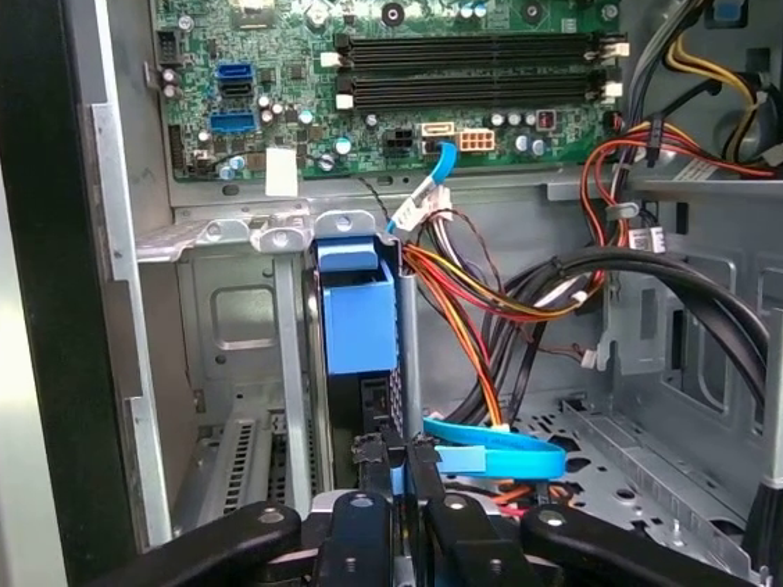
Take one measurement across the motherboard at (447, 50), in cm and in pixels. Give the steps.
True size ≈ 24.2 cm
Opposite edges: (157, 50), (625, 50)
Apparent size = 625 − 157 = 468 px
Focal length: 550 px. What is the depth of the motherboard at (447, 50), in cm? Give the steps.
Depth = focal length × true size ÷ apparent size = 550 × 24.2 ÷ 468 = 28.4 cm
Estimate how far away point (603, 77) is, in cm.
29.0
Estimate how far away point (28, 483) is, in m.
0.324
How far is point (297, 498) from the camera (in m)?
0.173
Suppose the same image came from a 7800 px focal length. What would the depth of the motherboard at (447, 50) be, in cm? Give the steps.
Depth = focal length × true size ÷ apparent size = 7800 × 24.2 ÷ 468 = 403.3 cm
